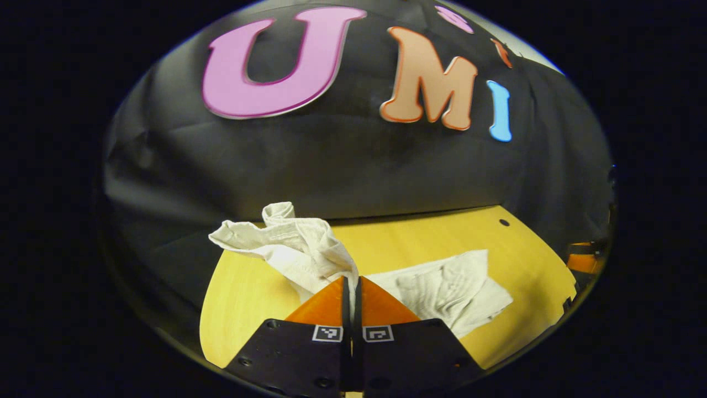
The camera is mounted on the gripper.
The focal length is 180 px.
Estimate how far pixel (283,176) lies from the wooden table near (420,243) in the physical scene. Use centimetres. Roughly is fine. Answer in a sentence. They're about 40 centimetres apart.
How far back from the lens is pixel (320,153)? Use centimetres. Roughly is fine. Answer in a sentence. That's 35 centimetres.
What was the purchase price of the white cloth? The photo cannot show that.
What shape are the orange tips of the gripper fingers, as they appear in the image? The orange tips appear roughly triangular.
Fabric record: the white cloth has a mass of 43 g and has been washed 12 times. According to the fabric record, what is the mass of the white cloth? The mass of the white cloth is 43 g.
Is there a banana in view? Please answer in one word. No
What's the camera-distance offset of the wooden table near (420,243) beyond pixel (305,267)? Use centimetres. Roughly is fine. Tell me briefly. About 30 centimetres further away.
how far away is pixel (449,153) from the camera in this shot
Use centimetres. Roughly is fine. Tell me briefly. 41 centimetres.
